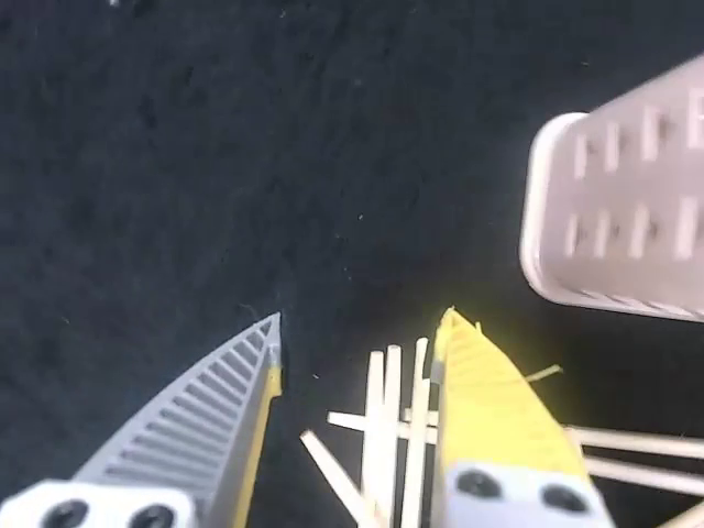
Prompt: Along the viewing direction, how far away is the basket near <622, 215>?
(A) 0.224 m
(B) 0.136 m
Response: B

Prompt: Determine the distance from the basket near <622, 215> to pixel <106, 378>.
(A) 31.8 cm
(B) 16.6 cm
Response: B

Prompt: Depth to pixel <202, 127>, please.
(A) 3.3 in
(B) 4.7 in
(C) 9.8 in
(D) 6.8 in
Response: D

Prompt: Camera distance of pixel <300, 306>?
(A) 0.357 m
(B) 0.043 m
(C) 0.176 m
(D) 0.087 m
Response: C

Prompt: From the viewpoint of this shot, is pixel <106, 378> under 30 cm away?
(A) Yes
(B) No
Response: A

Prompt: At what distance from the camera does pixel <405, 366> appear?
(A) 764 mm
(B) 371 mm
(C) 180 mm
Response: C

